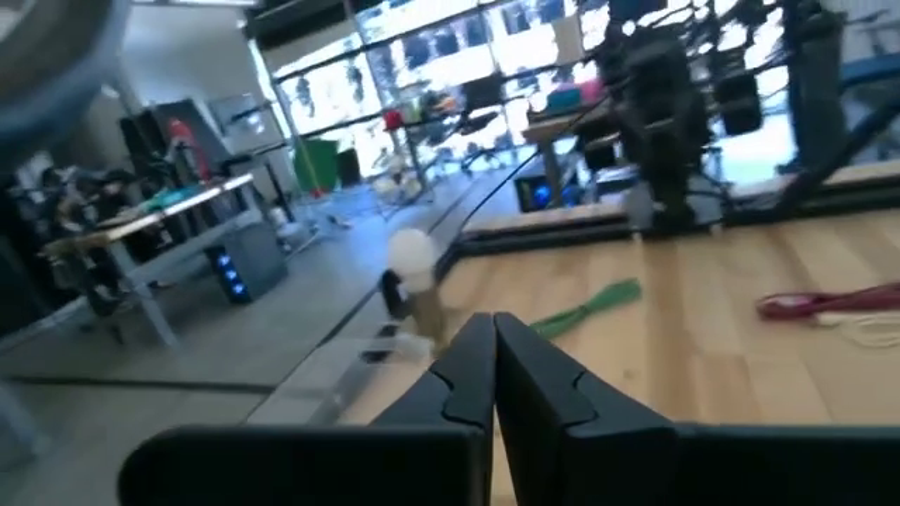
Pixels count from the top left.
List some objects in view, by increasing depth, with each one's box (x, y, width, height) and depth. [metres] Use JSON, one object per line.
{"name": "dark red cable bundle", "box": [757, 283, 143, 37], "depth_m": 0.437}
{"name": "wooden desk", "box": [343, 211, 557, 213], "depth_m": 0.450}
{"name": "white round bulb", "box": [388, 229, 51, 63], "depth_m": 0.533}
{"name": "green cable bundle", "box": [530, 278, 111, 61], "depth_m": 0.567}
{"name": "wooden desk", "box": [45, 174, 217, 173], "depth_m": 3.081}
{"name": "black computer tower", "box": [205, 222, 82, 82], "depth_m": 3.566}
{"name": "dark red cable bundle", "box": [167, 118, 45, 63], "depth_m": 3.852}
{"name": "black office chair", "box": [453, 73, 52, 103], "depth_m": 4.066}
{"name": "green bin", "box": [292, 139, 47, 54], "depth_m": 5.044}

